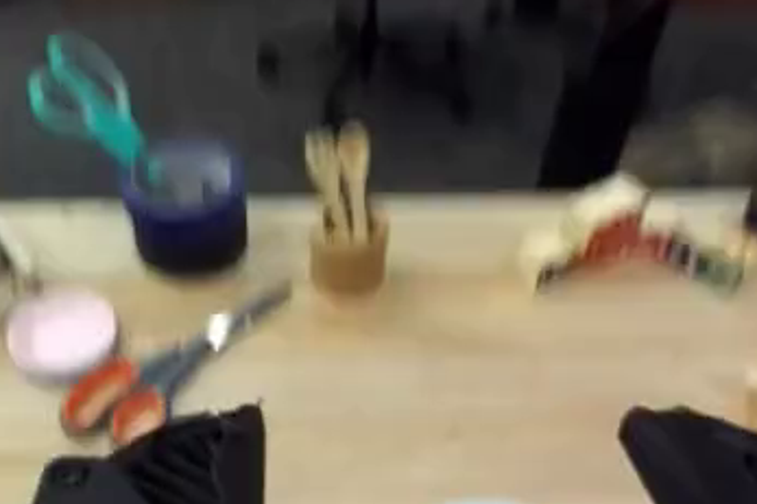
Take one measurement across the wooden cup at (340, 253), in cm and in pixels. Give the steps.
Real size ≈ 5.6 cm
Edges: (310, 253), (385, 253)
Apparent size = 385 − 310 = 75 px
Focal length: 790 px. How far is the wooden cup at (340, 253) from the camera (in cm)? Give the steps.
Distance = focal length × real size ÷ apparent size = 790 × 5.6 ÷ 75 = 59.0 cm
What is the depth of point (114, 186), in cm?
219.2
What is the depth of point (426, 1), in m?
2.880
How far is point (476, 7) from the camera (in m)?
2.848
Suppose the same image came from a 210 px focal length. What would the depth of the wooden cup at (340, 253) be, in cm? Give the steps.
Distance = focal length × real size ÷ apparent size = 210 × 5.6 ÷ 75 = 15.7 cm
